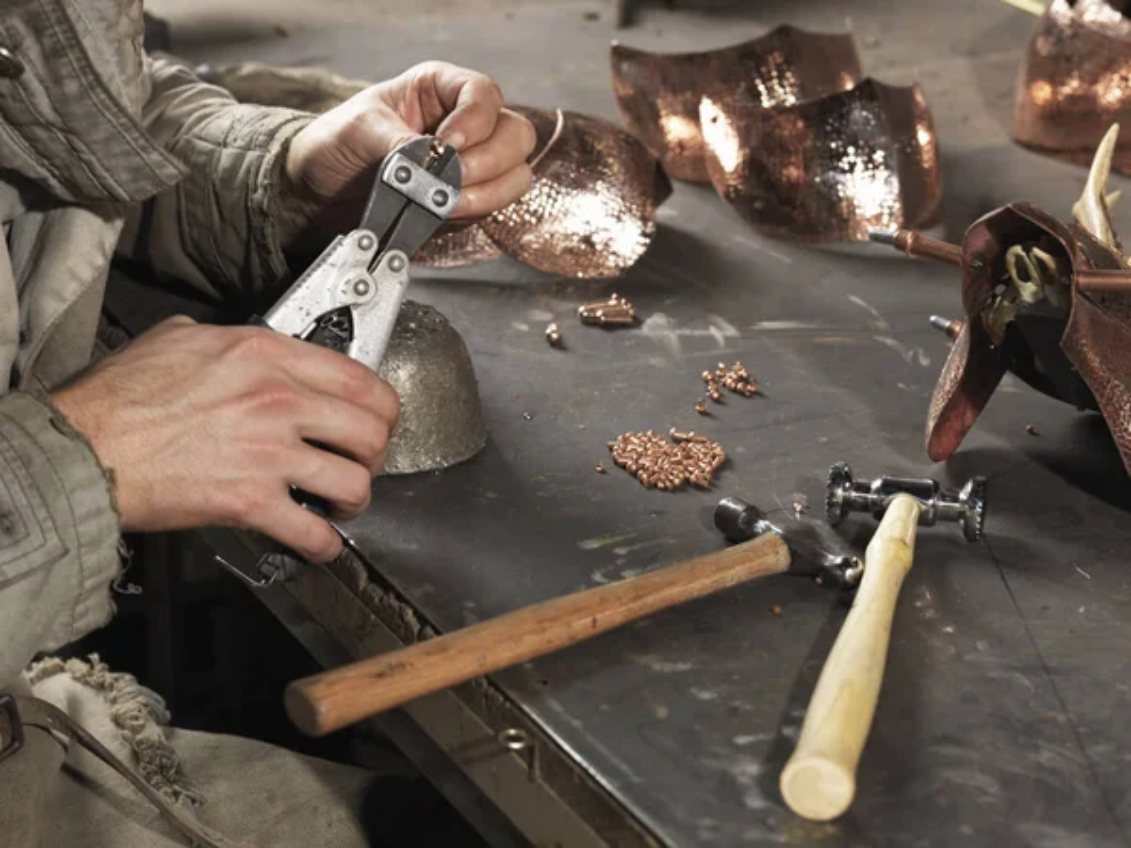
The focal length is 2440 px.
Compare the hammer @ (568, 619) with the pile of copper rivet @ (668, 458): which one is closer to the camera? hammer
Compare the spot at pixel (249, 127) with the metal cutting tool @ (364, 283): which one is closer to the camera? metal cutting tool @ (364, 283)
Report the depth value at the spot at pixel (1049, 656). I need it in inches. 44.3
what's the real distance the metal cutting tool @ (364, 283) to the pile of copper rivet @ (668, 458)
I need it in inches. 7.8
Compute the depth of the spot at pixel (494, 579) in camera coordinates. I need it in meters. 1.168
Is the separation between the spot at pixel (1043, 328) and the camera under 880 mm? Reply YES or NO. NO
